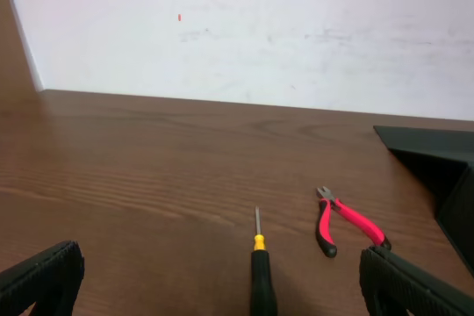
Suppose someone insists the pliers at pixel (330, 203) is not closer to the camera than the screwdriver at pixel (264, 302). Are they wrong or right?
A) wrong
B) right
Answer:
B
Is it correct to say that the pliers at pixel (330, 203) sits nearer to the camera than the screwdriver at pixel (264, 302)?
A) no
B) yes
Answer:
A
